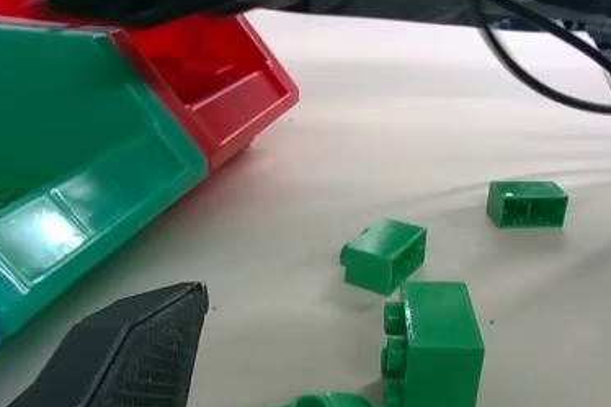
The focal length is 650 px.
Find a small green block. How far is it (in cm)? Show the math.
Location: (517, 205)
Edges: (487, 204), (567, 204)
Size in pixels = 567 - 487 = 80 px
Real size ≈ 3.6 cm
Distance = focal length · real size / size in pixels = 650 · 3.6 / 80 = 29.2 cm
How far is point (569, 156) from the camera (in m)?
0.376
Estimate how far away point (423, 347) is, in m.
0.159
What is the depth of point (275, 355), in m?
0.205
